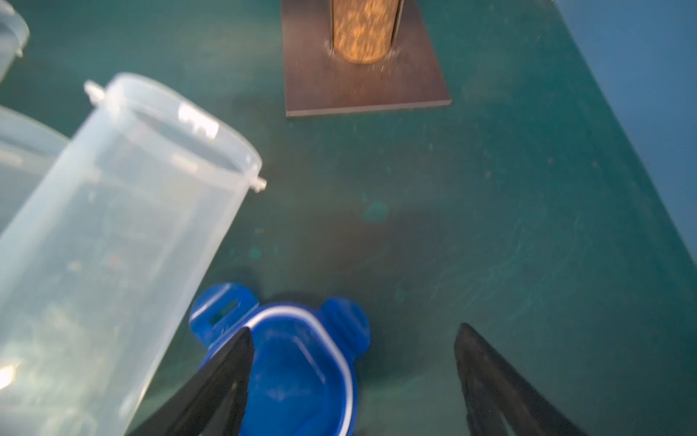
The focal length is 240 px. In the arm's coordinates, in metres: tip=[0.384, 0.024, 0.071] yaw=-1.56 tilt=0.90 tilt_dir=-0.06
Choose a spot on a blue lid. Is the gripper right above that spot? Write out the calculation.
Blue lid: at (308, 344)
Going straight down, the gripper lands at: (343, 337)
Gap right in the image ~ -0.020 m
Gap up in the image ~ -0.004 m
Image right, in the arm's axes = (cos(yaw), sin(yaw)) = (cos(-1.56), sin(-1.56)) = (0.011, -1.000)
Image up, in the arm's axes = (-sin(yaw), cos(yaw)) = (1.000, 0.011)
Move = gap right * image right + gap up * image up = -0.020 * (0.011, -1.000) + (-0.004) * (1.000, 0.011) = (-0.004, 0.020) m
Target = tip + move = (0.384, 0.024) + (-0.004, 0.020) = (0.380, 0.044) m
Distance to move = sqrt((-0.004)**2 + 0.020**2) = 0.02040 m
Lined up (within 0.02 m)? 0.02040 >= 0.02, so no
